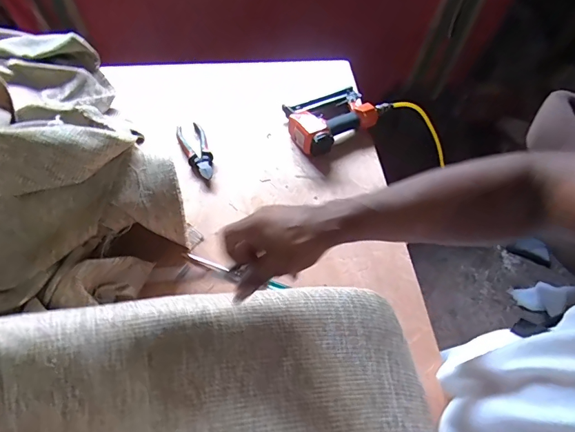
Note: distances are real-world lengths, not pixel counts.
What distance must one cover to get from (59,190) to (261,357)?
0.413 metres

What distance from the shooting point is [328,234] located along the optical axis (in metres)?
0.406

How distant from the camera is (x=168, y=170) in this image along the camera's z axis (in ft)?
2.253

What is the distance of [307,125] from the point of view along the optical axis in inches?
33.01

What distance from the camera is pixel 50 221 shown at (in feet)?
2.092

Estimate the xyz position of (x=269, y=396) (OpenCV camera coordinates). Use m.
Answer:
(-0.019, 0.197, 0.440)

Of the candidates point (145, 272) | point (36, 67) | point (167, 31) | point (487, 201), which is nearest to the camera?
point (487, 201)

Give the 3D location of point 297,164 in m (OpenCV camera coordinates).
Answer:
(0.021, -0.109, 0.851)

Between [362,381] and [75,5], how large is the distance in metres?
1.476

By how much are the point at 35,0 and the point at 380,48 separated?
3.972 feet

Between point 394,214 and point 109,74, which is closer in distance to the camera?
point 394,214

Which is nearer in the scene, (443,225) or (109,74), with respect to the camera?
(443,225)

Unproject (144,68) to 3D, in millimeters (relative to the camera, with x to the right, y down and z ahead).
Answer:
(-339, -349, 960)

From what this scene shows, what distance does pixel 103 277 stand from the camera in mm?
627

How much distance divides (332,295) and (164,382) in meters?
0.224

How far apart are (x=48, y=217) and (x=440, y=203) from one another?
1.889ft

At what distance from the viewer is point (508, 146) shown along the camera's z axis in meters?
1.680

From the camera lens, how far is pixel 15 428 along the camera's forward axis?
1.355 ft

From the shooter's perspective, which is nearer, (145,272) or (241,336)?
(241,336)

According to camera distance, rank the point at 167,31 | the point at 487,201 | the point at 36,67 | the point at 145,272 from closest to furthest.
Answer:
the point at 487,201 → the point at 145,272 → the point at 36,67 → the point at 167,31

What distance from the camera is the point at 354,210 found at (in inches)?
15.87

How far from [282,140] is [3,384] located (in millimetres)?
647

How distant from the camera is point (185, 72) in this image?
3.109 ft
